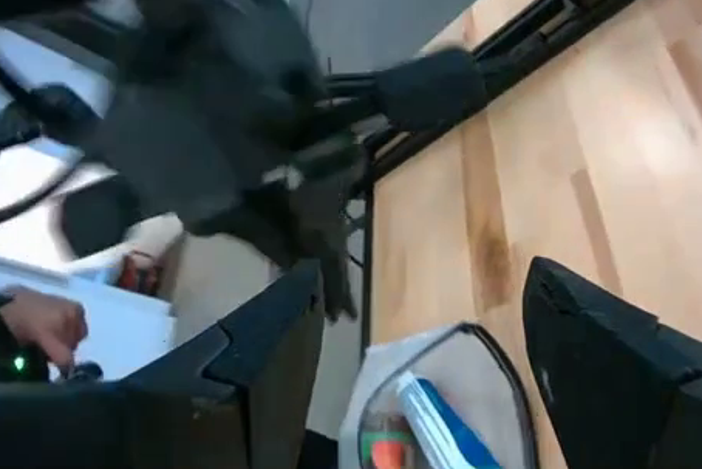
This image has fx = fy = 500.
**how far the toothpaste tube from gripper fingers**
about 13.6 inches

